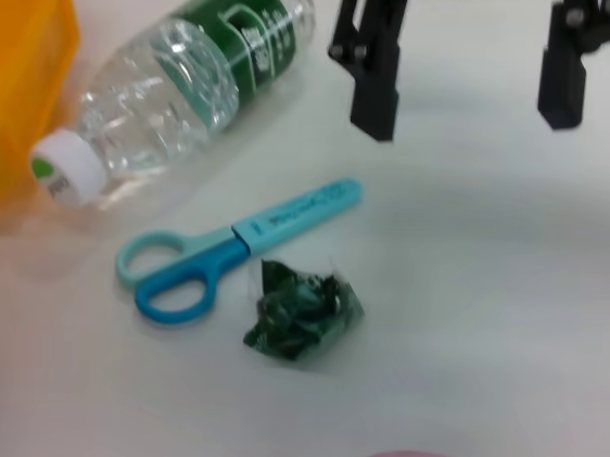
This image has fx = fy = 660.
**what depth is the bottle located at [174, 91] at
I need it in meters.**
Its depth is about 0.314 m.

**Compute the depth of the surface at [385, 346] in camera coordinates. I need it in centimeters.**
I'd say 26.9 cm.

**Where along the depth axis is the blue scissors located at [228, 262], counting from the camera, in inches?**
Close to 11.4 in.

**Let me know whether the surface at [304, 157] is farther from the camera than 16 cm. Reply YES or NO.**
YES

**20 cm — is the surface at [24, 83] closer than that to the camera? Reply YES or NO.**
NO

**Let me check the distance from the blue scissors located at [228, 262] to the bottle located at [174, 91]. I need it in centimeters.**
About 8.8 cm.

